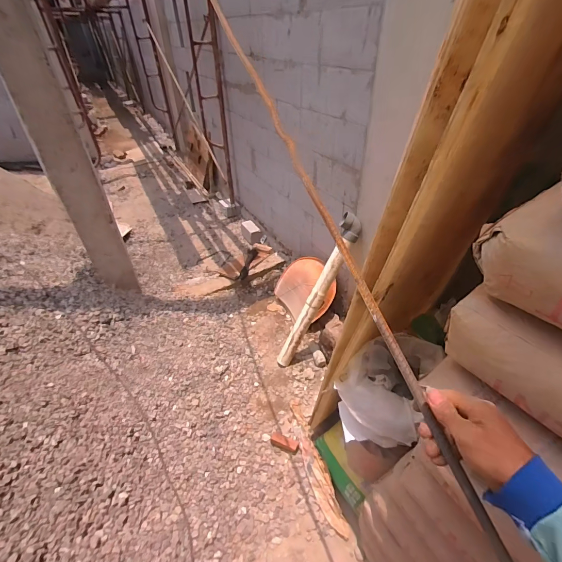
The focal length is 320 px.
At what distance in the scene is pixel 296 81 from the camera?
1.761 m

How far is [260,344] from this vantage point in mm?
2031

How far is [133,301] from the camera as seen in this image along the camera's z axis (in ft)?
6.449

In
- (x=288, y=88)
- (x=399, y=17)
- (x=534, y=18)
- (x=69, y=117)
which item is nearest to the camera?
(x=534, y=18)

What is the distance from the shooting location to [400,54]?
1.132 m

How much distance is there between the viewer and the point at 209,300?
2.396 meters

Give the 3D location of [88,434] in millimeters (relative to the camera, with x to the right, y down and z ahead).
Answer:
(-761, 610, 1267)

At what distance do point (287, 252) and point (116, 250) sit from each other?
4.364ft

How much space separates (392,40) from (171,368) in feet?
5.636

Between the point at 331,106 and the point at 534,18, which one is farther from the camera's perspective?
the point at 331,106

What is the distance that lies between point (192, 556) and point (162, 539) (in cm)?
11.9

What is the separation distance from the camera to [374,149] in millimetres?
1392

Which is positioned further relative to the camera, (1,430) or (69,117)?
(69,117)

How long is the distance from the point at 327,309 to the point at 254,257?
3.245 ft

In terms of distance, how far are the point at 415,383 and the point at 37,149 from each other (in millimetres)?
1812

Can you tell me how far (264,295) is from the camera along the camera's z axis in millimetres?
2507

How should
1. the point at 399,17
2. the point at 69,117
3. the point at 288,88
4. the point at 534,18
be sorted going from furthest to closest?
the point at 288,88 → the point at 69,117 → the point at 399,17 → the point at 534,18

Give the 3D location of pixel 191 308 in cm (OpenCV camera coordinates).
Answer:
(-62.7, 19.0, 224.2)

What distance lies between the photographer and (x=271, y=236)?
9.617ft

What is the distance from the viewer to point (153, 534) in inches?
45.02

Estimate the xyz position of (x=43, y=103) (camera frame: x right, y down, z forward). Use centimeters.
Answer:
(-100.4, -74.7, 135.0)

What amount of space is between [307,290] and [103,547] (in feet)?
4.842

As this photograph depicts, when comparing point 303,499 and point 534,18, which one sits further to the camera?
point 303,499
